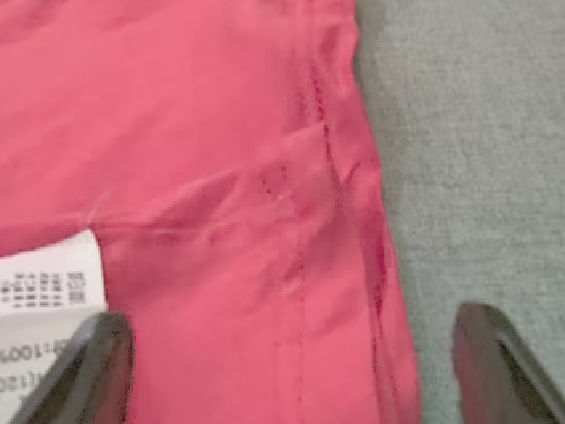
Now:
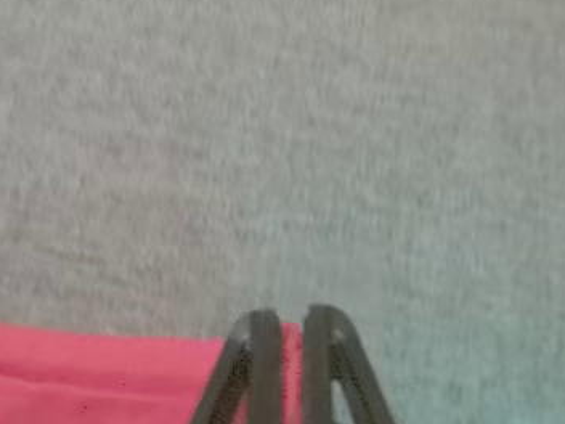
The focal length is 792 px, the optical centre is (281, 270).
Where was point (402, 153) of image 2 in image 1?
[437, 49]
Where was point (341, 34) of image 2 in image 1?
[381, 15]
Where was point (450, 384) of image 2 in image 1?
[504, 126]
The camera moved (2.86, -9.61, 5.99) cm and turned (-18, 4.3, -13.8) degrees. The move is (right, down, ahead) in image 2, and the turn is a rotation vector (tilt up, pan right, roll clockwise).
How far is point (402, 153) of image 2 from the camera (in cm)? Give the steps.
Same point in image 1: (437, 49)
Lens distortion: small
Without the rotation = (437, 49) rotated by (18, -4.3, 13.8) degrees = (481, -201)
Parallax in y = -201 - 153 = -354 px
Pixels from centre = -201 - 270 = -471 px
Depth = (focal length · move down - pixels from centre · move ahead) / parallax = (792 · (-9.61) - (-471) · 5.99) / (-354) = (-7611.12 - (-2821.29)) / (-354) = -4789.83 / (-354) = 13.5 cm
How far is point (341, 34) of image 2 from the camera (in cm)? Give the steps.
Same point in image 1: (381, 15)
Lens distortion: small
Without the rotation = (381, 15) rotated by (18, -4.3, 13.8) degrees = (432, -263)
Parallax in y = -263 - 34 = -297 px
Pixels from centre = -263 - 270 = -533 px
Depth = (focal length · move down - pixels from centre · move ahead) / parallax = (792 · (-9.61) - (-533) · 5.99) / (-297) = (-7611.12 - (-3192.67)) / (-297) = -4418.45 / (-297) = 14.9 cm
